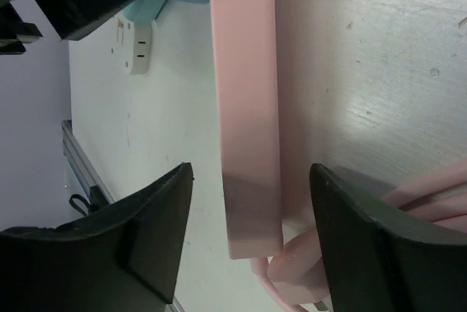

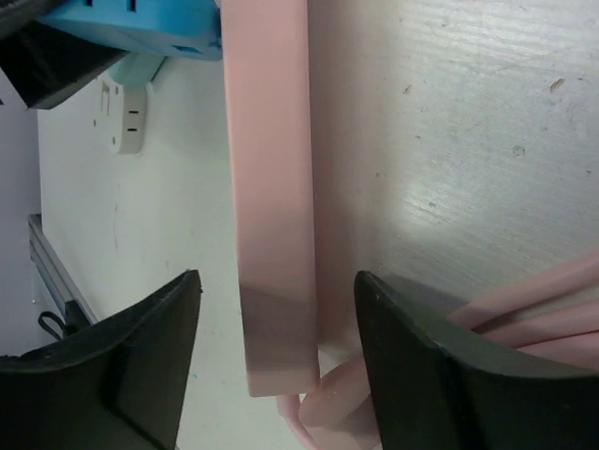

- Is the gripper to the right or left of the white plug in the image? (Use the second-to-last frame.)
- right
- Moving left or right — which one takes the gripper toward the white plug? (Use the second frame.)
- left
